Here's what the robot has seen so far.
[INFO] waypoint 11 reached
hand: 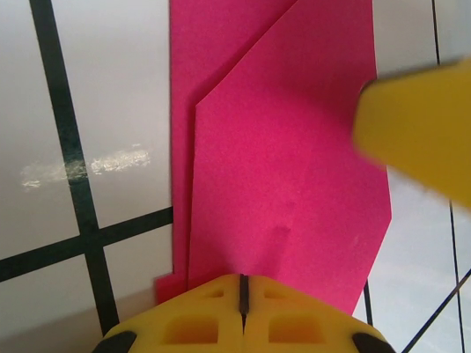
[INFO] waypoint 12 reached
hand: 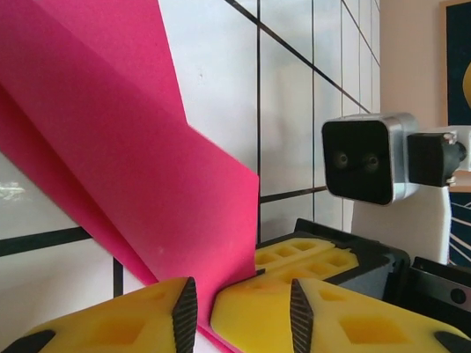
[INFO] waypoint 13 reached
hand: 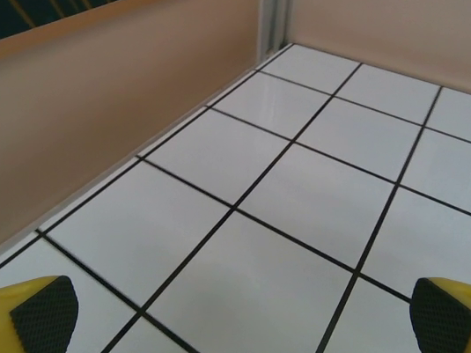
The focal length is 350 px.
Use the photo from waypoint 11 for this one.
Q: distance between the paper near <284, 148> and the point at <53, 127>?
0.066 metres
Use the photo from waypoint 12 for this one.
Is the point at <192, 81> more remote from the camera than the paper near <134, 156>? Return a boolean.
true
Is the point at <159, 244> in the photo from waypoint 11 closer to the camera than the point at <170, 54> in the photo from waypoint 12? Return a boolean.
true
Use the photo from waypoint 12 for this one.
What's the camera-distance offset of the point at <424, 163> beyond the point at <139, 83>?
0.038 metres
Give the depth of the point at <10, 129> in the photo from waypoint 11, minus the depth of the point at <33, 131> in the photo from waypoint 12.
-0.020 metres
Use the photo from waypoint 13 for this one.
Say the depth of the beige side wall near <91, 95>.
0.302 metres
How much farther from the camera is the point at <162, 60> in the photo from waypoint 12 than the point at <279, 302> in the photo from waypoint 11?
0.049 metres
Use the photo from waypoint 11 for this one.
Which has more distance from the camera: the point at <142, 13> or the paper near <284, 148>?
the paper near <284, 148>
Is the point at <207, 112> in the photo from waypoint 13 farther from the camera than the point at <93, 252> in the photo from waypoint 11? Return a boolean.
true
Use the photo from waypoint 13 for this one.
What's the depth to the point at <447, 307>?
0.080 metres
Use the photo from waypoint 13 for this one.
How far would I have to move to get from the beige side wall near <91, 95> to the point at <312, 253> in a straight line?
0.226 metres
